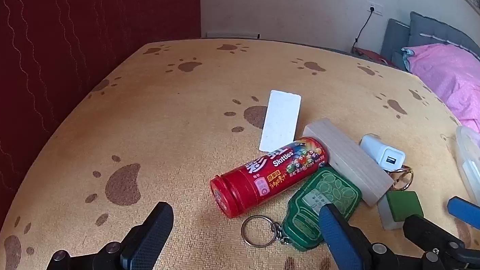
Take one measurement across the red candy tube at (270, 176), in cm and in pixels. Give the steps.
True size ≈ 2.9 cm
Opposite edges: (260, 156), (278, 192)
Size in pixels = √((278 − 260)² + (192 − 156)²) = 40 px
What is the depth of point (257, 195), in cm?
13.0
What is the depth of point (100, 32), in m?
0.274
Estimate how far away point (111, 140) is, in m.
0.191
